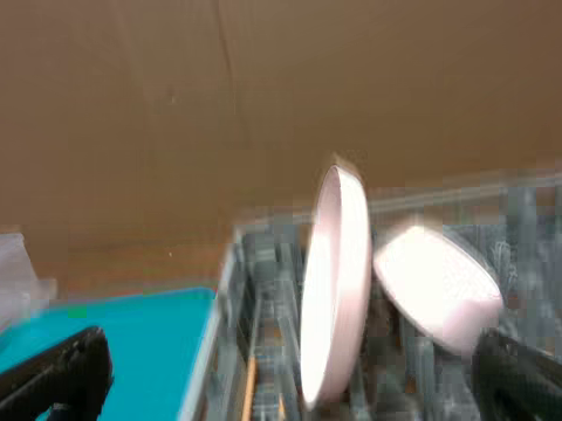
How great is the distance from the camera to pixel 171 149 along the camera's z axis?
0.623 meters

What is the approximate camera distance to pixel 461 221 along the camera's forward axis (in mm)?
456

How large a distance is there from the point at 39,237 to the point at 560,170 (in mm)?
912

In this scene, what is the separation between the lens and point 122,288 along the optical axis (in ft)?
1.953

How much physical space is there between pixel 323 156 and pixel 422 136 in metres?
0.151

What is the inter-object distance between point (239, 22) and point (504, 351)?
1.798ft

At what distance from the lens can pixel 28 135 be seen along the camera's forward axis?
2.116 ft

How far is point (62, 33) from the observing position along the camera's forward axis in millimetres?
567

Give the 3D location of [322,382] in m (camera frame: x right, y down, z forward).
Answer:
(0.027, 0.111, 0.242)

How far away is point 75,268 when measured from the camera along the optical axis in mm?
686

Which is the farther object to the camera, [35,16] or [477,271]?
[35,16]

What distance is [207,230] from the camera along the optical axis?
2.235 feet

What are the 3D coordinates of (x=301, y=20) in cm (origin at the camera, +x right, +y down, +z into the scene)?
(2.9, -26.2, 51.9)

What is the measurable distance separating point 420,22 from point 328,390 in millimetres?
477

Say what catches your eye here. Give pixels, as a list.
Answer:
- plate (338, 281)

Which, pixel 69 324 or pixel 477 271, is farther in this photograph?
pixel 69 324

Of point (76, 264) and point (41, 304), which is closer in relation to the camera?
point (41, 304)

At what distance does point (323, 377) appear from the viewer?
0.240m
